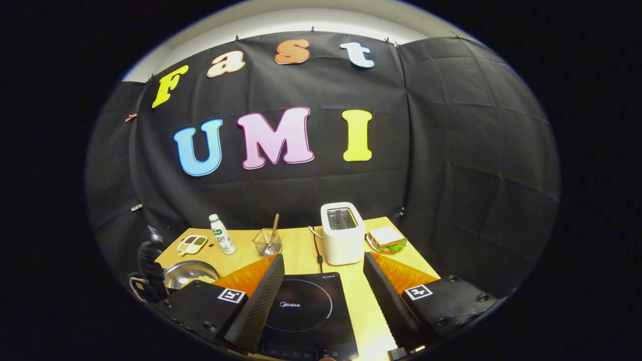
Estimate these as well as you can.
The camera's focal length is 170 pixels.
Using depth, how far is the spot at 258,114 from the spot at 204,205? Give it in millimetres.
~659 millimeters.
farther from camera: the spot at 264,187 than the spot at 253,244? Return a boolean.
True
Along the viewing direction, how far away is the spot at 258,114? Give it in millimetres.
~722 millimeters.
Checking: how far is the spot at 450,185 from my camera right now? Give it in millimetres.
~717 millimeters.
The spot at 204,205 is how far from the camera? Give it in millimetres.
~759 millimeters.
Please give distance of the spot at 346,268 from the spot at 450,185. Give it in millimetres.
~771 millimeters.
